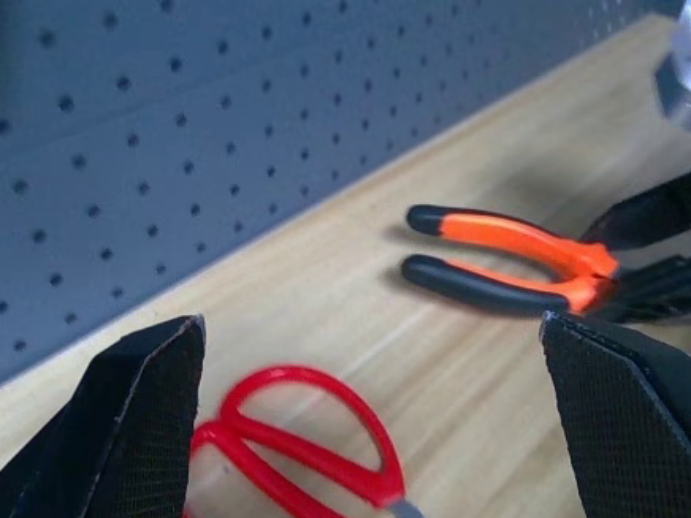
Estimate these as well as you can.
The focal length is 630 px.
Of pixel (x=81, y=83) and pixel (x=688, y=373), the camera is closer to pixel (x=688, y=373).
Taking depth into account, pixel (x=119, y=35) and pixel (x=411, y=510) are 21.5 cm apart.
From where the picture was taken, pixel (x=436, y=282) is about 31.4 cm away.
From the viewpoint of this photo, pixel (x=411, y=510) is 23.5 cm away.
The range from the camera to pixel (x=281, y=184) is 36.1 cm.
